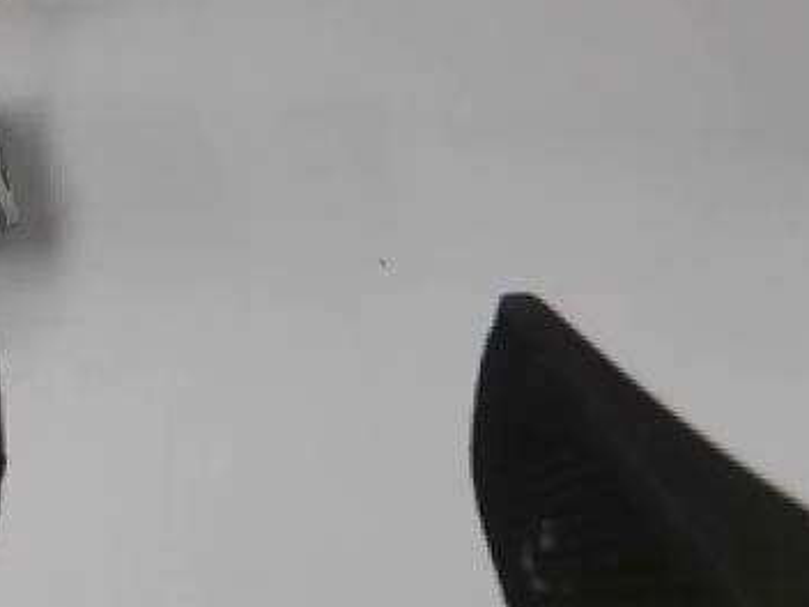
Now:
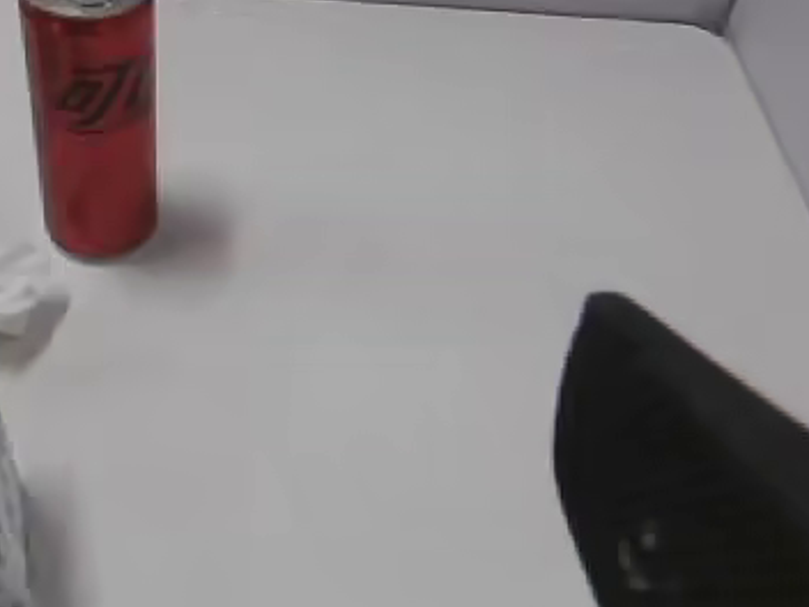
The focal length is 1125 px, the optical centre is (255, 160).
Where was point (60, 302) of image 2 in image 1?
out of view
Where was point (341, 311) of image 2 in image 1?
out of view
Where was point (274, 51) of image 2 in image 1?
out of view
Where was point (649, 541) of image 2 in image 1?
on the gripper
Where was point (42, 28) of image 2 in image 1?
out of view
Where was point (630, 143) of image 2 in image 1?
out of view
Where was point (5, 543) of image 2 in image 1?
out of view
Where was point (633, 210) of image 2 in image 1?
out of view
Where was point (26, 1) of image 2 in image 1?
out of view
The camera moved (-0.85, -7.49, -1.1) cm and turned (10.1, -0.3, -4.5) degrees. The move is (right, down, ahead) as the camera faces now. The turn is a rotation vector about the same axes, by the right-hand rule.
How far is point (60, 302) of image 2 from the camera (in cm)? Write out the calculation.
Match in image 1: out of view, so can't triangulate
Depth: about 49.2 cm
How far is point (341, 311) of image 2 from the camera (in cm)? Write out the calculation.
Match in image 1: out of view, so can't triangulate
Depth: about 49.3 cm
